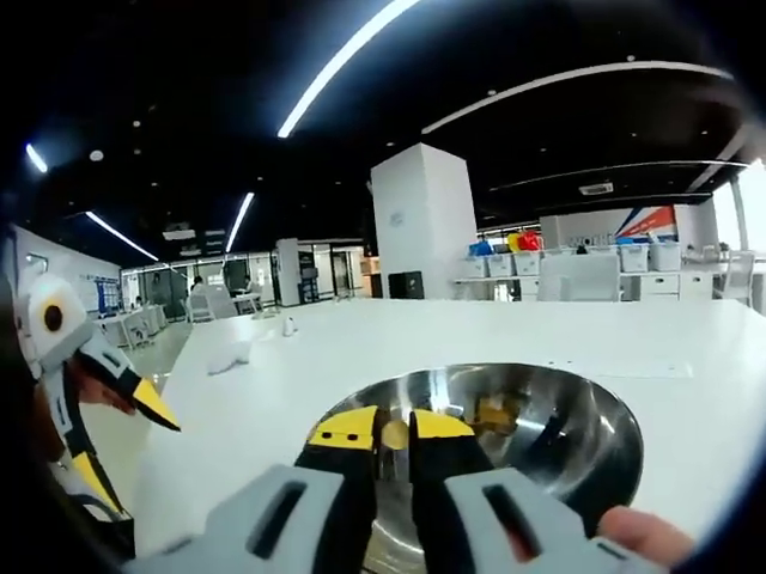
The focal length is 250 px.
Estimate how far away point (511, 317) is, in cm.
73.9
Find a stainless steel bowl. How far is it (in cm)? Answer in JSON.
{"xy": [546, 423], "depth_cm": 13.7}
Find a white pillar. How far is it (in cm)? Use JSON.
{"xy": [421, 185], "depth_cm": 295.3}
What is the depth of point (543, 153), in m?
3.25
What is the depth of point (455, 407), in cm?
18.3
